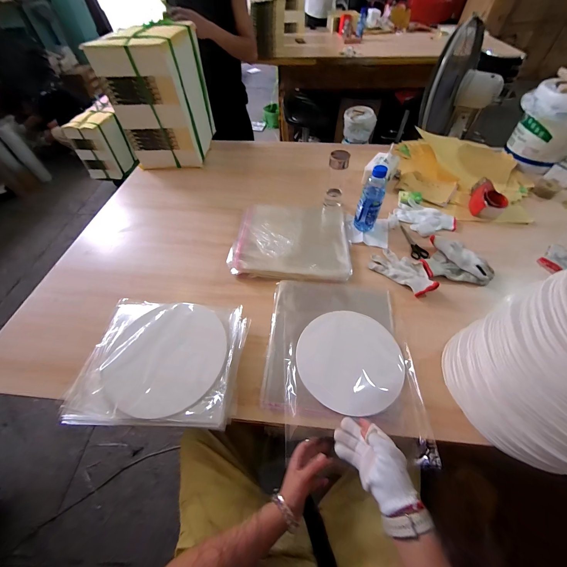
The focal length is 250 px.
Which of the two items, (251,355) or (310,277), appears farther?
(310,277)

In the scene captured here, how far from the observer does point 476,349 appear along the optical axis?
0.468 meters

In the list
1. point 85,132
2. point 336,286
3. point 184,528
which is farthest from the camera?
point 85,132

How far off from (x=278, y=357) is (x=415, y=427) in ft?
1.011

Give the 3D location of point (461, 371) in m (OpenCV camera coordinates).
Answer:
(0.359, 0.178, 0.501)

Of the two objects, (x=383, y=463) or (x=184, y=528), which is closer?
(x=383, y=463)

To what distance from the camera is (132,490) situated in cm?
100.3

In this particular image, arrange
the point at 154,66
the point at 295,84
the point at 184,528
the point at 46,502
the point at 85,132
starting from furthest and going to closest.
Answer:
the point at 295,84, the point at 85,132, the point at 46,502, the point at 154,66, the point at 184,528

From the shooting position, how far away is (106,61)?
80.0cm

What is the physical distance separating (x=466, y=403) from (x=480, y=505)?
0.728 metres

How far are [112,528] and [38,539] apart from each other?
0.819 feet

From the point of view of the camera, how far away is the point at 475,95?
1042 millimetres

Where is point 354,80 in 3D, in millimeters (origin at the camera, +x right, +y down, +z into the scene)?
(580, -1665, 2036)

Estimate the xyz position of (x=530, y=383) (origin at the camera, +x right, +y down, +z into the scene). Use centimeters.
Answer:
(36.8, 14.9, 37.1)

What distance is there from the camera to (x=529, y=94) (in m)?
0.918

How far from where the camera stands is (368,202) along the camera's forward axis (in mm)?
746

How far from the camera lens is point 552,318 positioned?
347 millimetres

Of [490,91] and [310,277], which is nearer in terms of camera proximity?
[310,277]

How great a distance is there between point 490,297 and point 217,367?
27.79 inches

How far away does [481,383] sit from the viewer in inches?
17.68

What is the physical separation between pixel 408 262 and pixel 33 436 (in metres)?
1.619

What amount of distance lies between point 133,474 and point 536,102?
2125 millimetres

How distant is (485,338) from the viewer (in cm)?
44.7
